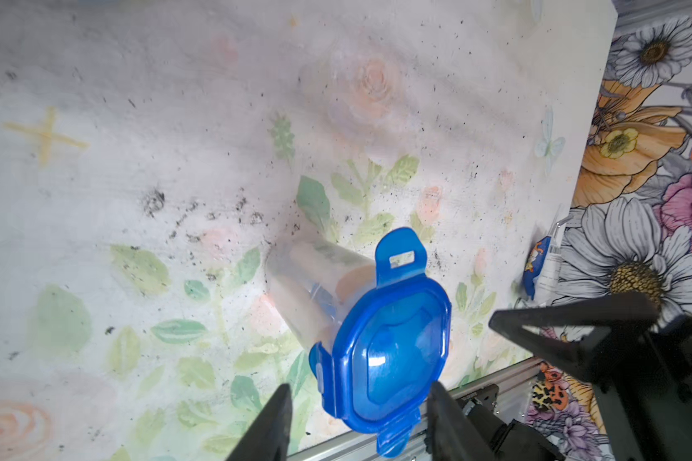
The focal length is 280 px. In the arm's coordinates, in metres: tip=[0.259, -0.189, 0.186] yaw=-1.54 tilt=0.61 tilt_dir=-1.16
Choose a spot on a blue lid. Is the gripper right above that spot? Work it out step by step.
Blue lid: pixel (375, 377)
Spot straight below the gripper: (248, 258)
Offset right in the image ≈ 0.032 m
Offset up in the image ≈ -0.031 m
Image right, in the arm's axes = (cos(yaw), sin(yaw)) = (cos(-1.54), sin(-1.54)) = (0.031, -1.000)
Image up, in the arm's axes = (-sin(yaw), cos(yaw)) = (1.000, 0.031)
Move = offset right × image right + offset up × image up = 0.032 × (0.031, -1.000) + (-0.031) × (1.000, 0.031) = (-0.030, -0.033) m
New position = tip + move = (0.259, -0.189) + (-0.030, -0.033) = (0.229, -0.222) m
Length of the move = √((-0.030)² + (-0.033)²) = 0.045 m
Lined up (within 0.02 m)? 0.045 ≥ 0.02, so no
